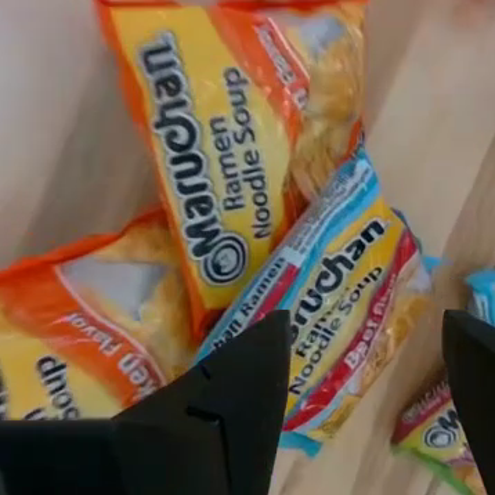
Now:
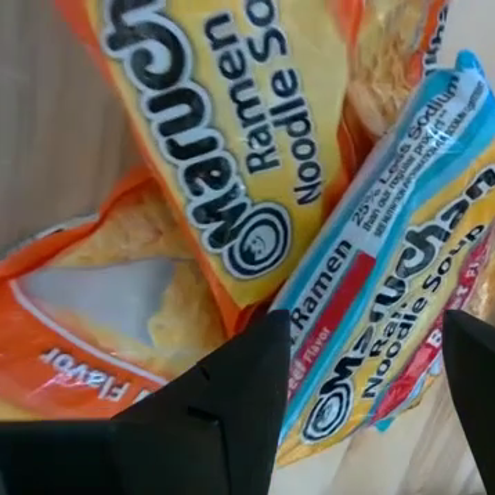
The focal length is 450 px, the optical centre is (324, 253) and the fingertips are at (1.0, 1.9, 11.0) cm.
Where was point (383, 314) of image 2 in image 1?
[306, 319]
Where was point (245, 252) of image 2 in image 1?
[215, 264]
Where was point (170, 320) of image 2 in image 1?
[155, 307]
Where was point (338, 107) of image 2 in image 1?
[283, 175]
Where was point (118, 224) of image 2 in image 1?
[133, 238]
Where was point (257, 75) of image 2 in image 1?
[236, 151]
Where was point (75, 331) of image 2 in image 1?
[91, 303]
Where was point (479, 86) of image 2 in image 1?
[366, 169]
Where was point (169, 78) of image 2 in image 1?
[185, 146]
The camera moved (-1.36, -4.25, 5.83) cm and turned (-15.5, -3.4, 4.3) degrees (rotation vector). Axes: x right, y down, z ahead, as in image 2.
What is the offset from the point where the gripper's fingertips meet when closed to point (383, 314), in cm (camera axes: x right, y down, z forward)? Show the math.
Same point in image 1: (306, 319)
Lens distortion: small
With the camera's turn undone = (306, 319) rotated by (15.5, 3.4, -4.3) degrees = (333, 197)
Shift in y = 197 - 314 = -117 px
Pixels from centre = 197 - 253 = -56 px
Depth = (focal length × move down - pixels from centre × move ahead) / shift = (450 × (-4.25) - (-56) × 5.83) / (-117) = (-1912.5 - (-326.48)) / (-117) = -1586.02 / (-117) = 13.6 cm
Right of the camera = (x - centre x) × depth / focal length = (383 - 324) × 13.6 / 450 = 1.8 cm
Down from the camera = (y - centre y) × depth / focal length = (314 - 253) × 13.6 / 450 = 1.8 cm
From the fingertips = (right, down, depth) - fingertips = (1.8, 1.8, 13.6) - (1.0, 1.9, 11.0) = (0.8, -0.1, 2.6) cm
Would the fingertips close on that exact spot? no
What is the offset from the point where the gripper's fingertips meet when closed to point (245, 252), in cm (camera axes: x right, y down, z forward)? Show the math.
Same point in image 1: (215, 264)
Lens distortion: small
With the camera's turn undone = (215, 264) rotated by (15.5, 3.4, -4.3) degrees = (237, 148)
Shift in y = 148 - 252 = -104 px
Pixels from centre = 148 - 253 = -105 px
Depth = (focal length × move down - pixels from centre × move ahead) / shift = (450 × (-4.25) - (-105) × 5.83) / (-104) = (-1912.5 - (-612.15)) / (-104) = -1300.35 / (-104) = 12.5 cm
Right of the camera = (x - centre x) × depth / focal length = (245 - 324) × 12.5 / 450 = -2.2 cm
Down from the camera = (y - centre y) × depth / focal length = (252 - 253) × 12.5 / 450 = 0.0 cm
From the fingertips = (right, down, depth) - fingertips = (-2.2, 0.0, 12.5) - (1.0, 1.9, 11.0) = (-3.2, -1.9, 1.5) cm
Would the fingertips close on that exact spot? no
